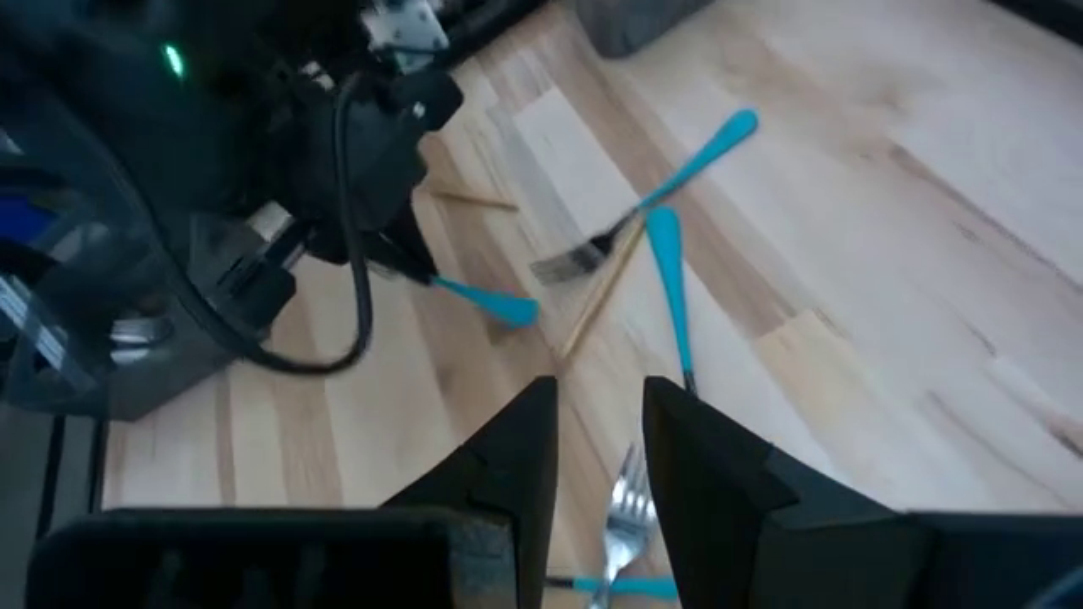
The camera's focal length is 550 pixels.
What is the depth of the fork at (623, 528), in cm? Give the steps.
Actual span ~ 2.2 cm
Opposite edges: (606, 525), (651, 535)
Apparent span = sqrt((651 - 606)**2 + (535 - 525)**2) = 46 px
Depth = focal length * actual span / apparent span = 550 * 2.2 / 46 = 26.3 cm
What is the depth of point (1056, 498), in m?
0.214
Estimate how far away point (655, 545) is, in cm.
26.6
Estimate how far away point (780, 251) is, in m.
0.305
